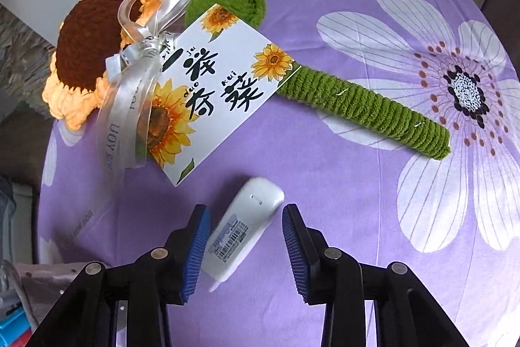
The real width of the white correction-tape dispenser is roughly 24 millimeters.
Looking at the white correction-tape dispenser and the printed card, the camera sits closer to the white correction-tape dispenser.
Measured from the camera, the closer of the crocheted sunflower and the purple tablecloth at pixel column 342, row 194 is the purple tablecloth.
